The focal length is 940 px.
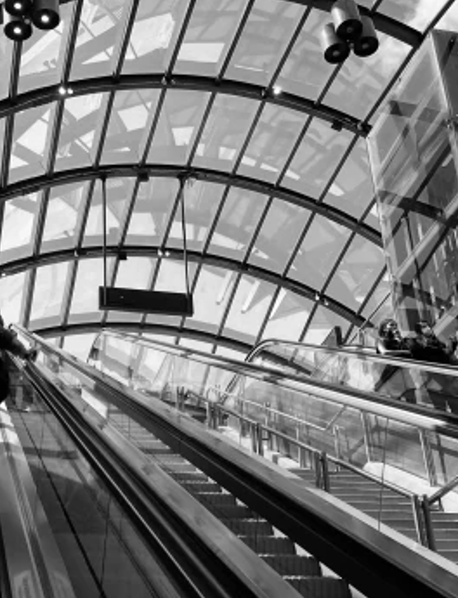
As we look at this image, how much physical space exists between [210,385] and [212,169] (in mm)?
16915

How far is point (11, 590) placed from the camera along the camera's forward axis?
432 centimetres

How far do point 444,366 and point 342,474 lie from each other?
9.21ft

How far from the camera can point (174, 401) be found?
12372mm

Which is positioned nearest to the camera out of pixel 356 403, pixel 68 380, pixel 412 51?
pixel 356 403

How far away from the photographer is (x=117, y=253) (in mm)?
29427

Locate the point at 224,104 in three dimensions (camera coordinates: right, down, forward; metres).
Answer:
(-0.12, -5.34, 25.85)

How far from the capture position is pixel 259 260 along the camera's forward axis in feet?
101

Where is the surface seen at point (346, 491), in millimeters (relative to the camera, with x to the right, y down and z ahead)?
(790, 1296, 6357)

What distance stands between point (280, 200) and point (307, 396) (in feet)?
69.1

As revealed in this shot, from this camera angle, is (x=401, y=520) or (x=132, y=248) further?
(x=132, y=248)

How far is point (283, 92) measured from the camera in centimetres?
2526

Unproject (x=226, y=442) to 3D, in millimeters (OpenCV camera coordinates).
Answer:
(-11, 660, 4337)

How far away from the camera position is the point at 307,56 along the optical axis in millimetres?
24399

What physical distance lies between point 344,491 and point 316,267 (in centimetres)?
2469

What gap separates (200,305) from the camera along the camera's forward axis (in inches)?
1277

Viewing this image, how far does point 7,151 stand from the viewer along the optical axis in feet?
81.1

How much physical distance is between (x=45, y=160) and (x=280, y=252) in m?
8.55

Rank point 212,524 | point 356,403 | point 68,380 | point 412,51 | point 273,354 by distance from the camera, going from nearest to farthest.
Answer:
point 212,524, point 356,403, point 68,380, point 273,354, point 412,51

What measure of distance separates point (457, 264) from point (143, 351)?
5.80 m

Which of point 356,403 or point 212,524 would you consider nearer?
point 212,524

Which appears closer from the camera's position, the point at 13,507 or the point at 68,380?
the point at 13,507

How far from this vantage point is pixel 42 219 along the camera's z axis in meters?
27.5
